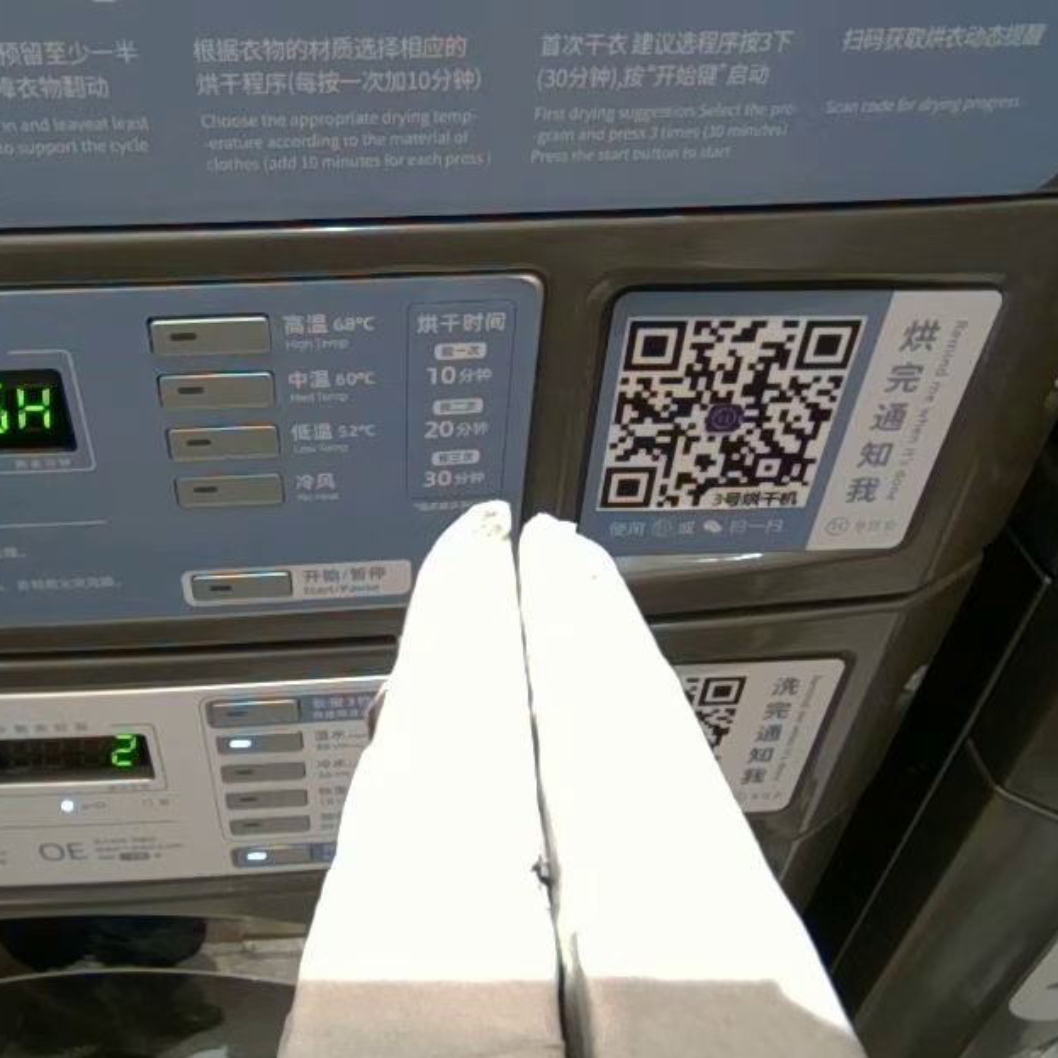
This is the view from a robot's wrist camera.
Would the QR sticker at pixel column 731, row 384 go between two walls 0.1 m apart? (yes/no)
yes
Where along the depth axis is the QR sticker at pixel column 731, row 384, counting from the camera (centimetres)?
~28.9 cm
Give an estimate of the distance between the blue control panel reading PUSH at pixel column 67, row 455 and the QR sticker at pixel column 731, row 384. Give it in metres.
~0.171 m
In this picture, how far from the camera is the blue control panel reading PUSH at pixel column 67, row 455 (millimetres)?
~278 mm
